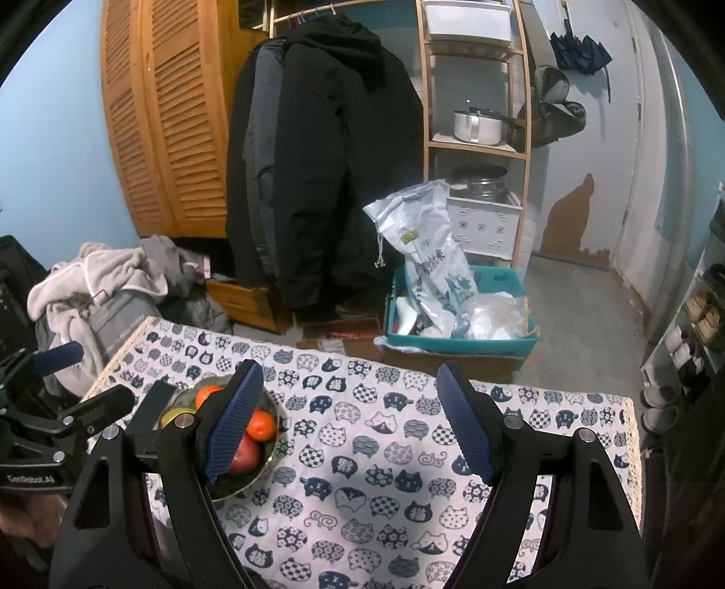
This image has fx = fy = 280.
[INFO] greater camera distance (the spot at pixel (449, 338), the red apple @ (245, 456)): the spot at pixel (449, 338)
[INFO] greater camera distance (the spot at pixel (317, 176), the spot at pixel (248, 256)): the spot at pixel (248, 256)
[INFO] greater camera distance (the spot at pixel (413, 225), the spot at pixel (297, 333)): the spot at pixel (297, 333)
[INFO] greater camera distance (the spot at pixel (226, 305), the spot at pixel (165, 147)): the spot at pixel (226, 305)
